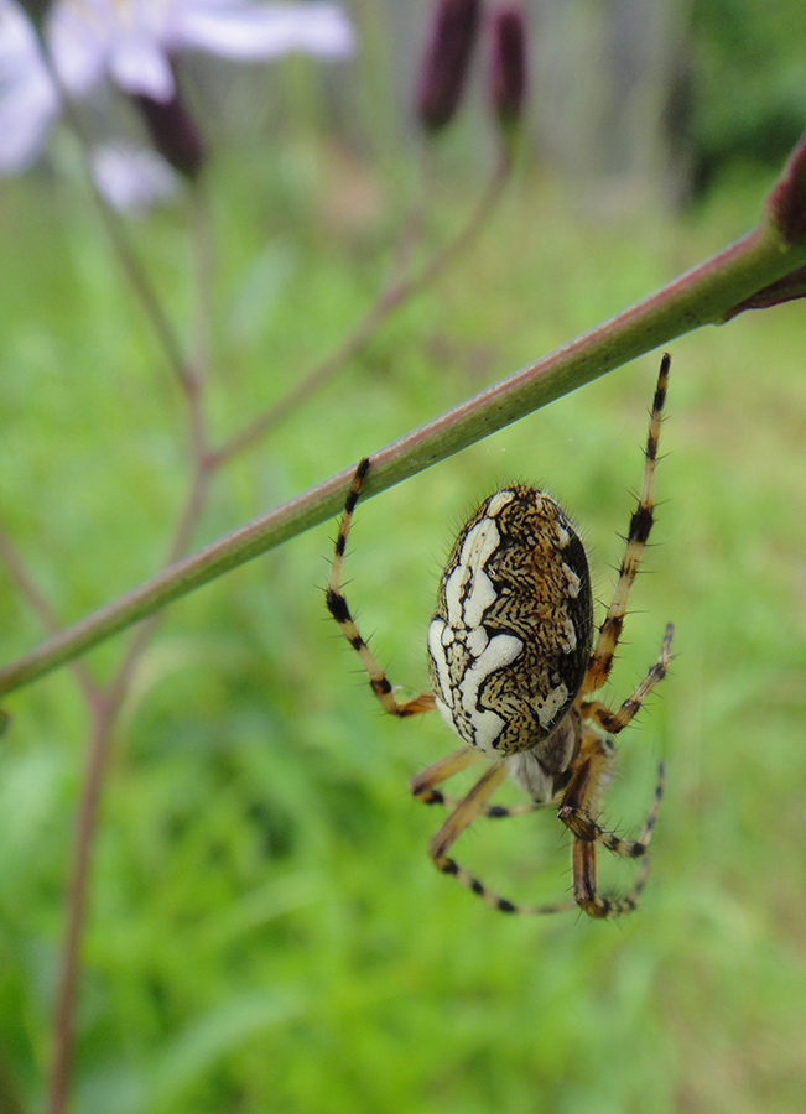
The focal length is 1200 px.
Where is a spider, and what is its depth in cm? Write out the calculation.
Pixel: (524, 676)
Opposite edges: (509, 488), (544, 909)
Span in the image = sqrt((544 - 509)^2 + (909 - 488)^2) = 422 px
Real span ≈ 1.8 cm
Depth = focal length * real span / span in the image = 1200 * 1.8 / 422 = 5.1 cm
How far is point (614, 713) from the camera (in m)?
0.054
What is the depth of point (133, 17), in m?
0.073
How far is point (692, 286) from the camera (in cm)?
3.3
